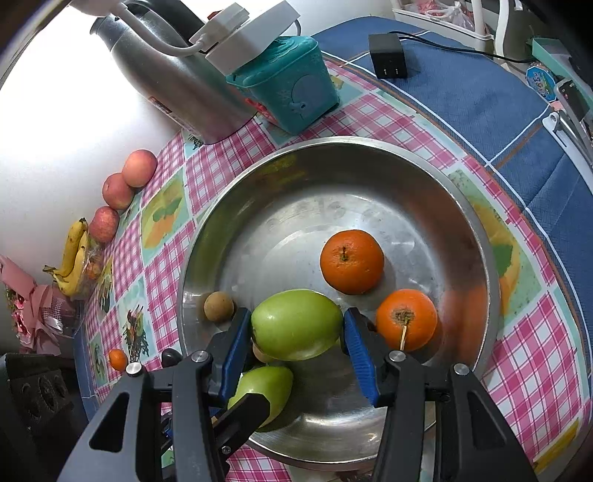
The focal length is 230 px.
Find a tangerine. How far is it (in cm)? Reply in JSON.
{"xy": [351, 260], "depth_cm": 12.2}
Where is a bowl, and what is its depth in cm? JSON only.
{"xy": [260, 238], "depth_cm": 19.3}
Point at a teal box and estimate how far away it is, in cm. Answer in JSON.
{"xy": [287, 82], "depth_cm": 15.1}
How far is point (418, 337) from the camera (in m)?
0.099
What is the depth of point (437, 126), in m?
0.147
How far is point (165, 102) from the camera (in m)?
0.192
